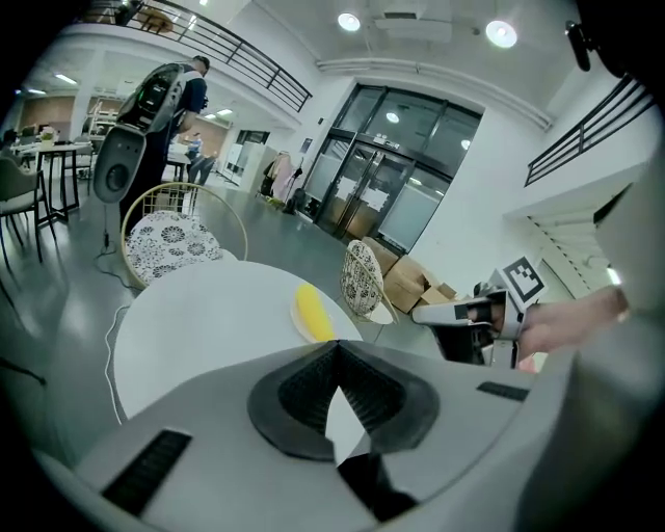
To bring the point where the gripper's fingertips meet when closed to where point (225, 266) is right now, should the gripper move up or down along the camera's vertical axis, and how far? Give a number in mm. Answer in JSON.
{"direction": "up", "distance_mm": 49}

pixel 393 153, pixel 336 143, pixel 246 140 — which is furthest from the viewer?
pixel 246 140

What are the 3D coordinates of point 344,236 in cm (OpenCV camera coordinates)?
(23.9, -73.8, 403.9)

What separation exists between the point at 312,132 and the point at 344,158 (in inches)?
50.93

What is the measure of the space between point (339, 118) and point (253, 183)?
10.429ft

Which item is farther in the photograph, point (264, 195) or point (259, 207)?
point (264, 195)

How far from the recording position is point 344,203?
12.895 ft

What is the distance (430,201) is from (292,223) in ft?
10.382

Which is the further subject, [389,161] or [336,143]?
[336,143]

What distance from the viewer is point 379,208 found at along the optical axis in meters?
3.567

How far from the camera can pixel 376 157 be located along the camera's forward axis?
3.434 metres

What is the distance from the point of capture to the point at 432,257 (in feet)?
9.405

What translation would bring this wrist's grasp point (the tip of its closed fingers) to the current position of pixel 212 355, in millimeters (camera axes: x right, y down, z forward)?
(-202, 92, 81)

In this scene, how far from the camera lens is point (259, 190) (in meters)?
4.141

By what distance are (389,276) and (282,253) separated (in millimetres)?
1675

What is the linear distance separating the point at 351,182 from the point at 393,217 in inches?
56.35

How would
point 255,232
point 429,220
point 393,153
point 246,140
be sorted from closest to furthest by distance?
point 255,232
point 429,220
point 393,153
point 246,140

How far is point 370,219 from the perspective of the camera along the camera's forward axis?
12.143 ft

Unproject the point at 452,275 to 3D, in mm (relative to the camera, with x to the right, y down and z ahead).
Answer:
(2323, 222, 2695)

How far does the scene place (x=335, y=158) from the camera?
3.870m

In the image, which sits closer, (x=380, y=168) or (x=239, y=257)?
(x=239, y=257)

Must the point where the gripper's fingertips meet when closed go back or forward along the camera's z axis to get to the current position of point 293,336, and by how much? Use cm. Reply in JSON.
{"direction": "forward", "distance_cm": 20.0}

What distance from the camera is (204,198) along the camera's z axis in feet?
7.875

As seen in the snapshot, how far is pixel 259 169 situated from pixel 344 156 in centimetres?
254.7

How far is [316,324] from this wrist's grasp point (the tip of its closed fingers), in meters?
0.241

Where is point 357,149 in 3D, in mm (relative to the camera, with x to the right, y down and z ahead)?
(601, -3072, 3600)

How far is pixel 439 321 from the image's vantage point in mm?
181
